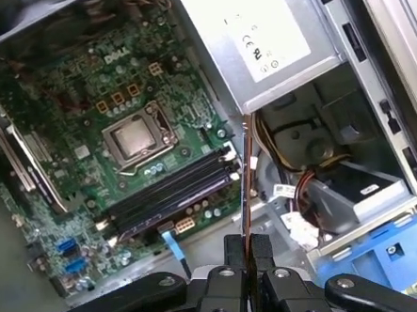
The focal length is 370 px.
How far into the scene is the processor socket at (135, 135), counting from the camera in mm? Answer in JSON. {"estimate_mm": 388}
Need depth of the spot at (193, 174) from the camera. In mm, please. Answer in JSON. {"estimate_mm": 393}
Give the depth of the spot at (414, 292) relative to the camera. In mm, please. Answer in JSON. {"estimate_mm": 264}
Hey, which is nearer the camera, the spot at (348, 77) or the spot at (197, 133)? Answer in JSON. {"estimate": "spot at (348, 77)"}
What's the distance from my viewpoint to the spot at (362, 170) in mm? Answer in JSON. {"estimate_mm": 313}
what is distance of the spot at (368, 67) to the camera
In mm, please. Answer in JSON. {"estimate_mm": 239}
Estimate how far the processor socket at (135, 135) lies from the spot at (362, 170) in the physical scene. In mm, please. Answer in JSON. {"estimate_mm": 223}
